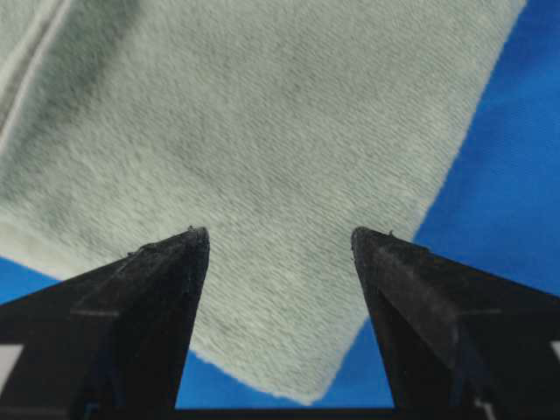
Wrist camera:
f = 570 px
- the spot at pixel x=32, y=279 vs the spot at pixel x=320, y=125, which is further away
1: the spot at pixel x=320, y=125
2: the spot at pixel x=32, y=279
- 2
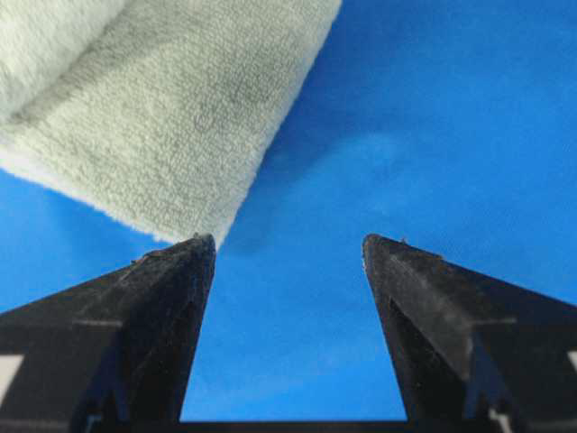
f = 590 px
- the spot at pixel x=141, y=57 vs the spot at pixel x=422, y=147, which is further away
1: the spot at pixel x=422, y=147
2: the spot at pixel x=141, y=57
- 1
